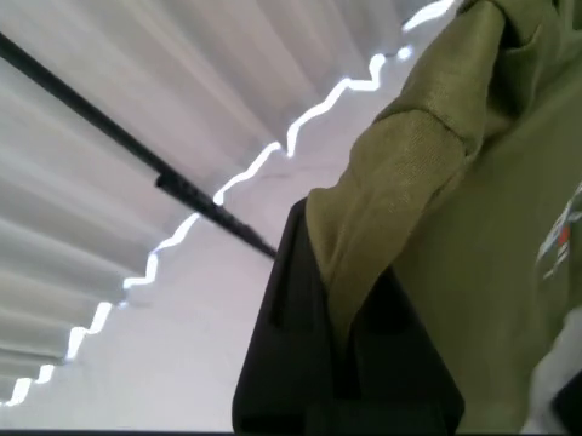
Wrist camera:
camera to the surface at <189, 409> distance pls
(Unit: m)

approx. 1.26m

Taking depth into account, what's the distance between the surface at <189, 409> and the surface at <146, 274> (m)?

approx. 0.59m

closer to camera: the surface at <233, 162> or the surface at <229, 337>?

the surface at <229, 337>

Is the surface at <114, 237> less than 3m out from the lens?

yes

distance from the surface at <226, 371> to the surface at <250, 115> (m)?

approx. 0.88m

At what distance from the camera does the surface at <146, 274> appear (m)?

approx. 1.62m

